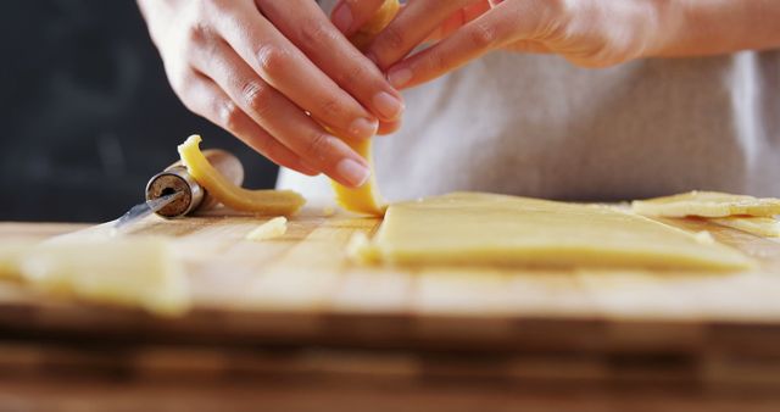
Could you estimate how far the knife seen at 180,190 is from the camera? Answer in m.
0.49 metres

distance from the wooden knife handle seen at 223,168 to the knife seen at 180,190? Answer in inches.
2 inches

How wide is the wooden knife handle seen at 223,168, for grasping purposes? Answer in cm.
2 centimetres

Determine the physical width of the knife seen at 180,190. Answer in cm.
2 centimetres

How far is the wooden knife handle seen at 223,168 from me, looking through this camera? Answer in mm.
534 millimetres

